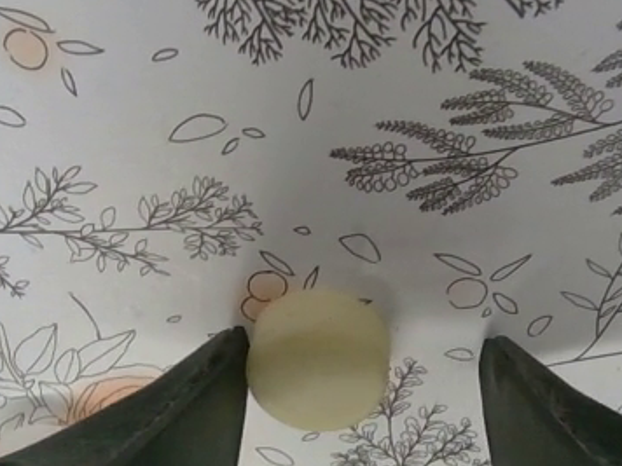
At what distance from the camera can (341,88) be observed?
0.403 ft

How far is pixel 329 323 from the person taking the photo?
13.8 cm

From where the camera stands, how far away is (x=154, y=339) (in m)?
0.155

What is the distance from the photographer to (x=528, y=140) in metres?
0.123

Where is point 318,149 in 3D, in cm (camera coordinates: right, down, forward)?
(0.2, -1.5, 12.9)

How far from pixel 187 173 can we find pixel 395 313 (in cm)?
5.1

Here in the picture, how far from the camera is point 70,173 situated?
0.137m

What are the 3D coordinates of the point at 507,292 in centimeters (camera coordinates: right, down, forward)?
(4.1, 1.2, 13.9)

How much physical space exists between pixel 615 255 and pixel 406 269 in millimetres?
42

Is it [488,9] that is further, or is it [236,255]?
[236,255]

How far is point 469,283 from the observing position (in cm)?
13.9

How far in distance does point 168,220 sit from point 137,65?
31 millimetres

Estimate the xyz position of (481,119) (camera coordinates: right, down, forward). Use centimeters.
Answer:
(3.1, -2.0, 12.2)

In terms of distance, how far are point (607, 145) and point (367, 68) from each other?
0.046 metres

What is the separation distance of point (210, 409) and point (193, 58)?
0.199 feet

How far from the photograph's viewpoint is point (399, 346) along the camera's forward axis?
14.9 cm

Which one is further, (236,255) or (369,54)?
(236,255)

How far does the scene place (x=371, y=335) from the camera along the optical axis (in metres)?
0.139

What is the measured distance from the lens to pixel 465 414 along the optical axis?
0.156m

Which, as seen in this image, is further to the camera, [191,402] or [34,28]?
[34,28]

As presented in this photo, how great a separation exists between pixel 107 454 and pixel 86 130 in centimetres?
7.0
